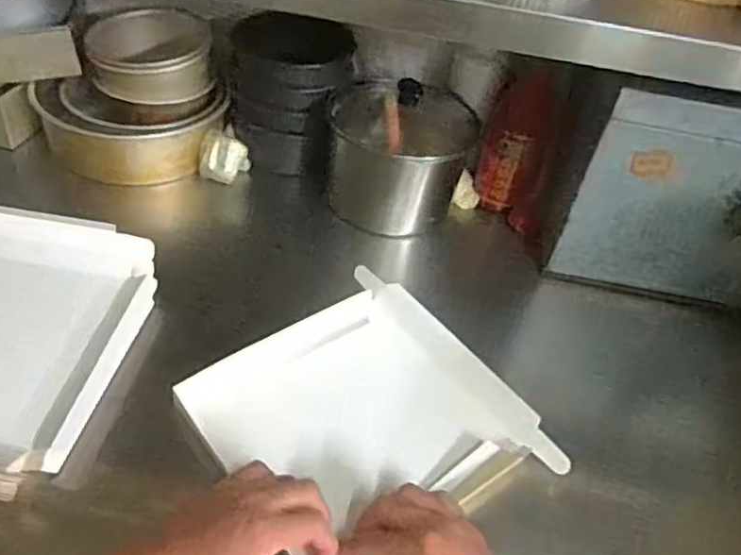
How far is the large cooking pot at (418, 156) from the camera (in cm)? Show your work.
Opposite edges: (403, 79), (402, 238)
Real size ≈ 21.0 cm
Size in the image = √((403 − 402)² + (238 − 79)²) = 159 px
Focal length ≈ 670 px
Distance from the camera = focal length × real size / size in the image = 670 × 21.0 / 159 = 88.5 cm
